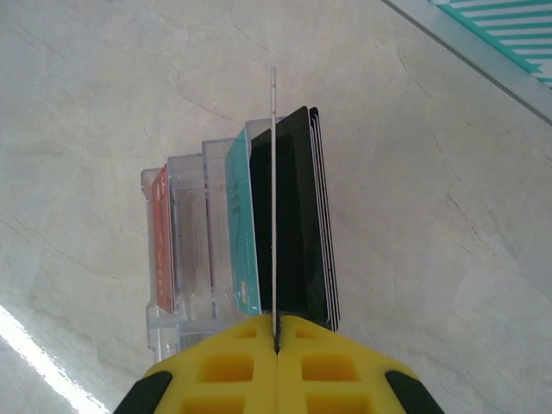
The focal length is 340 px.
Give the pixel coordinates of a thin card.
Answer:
(274,172)

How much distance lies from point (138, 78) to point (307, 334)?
247 millimetres

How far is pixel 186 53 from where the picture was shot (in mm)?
260

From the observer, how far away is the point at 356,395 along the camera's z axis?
5.6 cm

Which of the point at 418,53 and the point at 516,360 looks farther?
the point at 418,53

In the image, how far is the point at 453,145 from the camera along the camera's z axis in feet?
0.818

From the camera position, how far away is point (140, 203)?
0.247 m

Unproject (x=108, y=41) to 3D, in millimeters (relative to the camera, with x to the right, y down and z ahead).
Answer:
(-128, -130, 262)

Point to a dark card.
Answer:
[293,224]

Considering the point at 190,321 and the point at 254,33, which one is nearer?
the point at 190,321

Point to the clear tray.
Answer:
[185,250]

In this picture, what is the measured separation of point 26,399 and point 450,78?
38.3cm

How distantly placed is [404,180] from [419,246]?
0.159 ft

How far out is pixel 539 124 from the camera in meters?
0.251

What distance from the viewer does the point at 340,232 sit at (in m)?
0.242

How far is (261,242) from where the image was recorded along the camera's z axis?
0.484 ft

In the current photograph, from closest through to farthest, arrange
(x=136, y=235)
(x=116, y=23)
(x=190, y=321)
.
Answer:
(x=190, y=321) → (x=136, y=235) → (x=116, y=23)

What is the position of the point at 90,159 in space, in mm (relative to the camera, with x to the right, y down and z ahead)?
(-135, -37, 251)

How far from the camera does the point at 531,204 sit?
243mm

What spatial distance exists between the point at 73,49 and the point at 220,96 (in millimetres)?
122
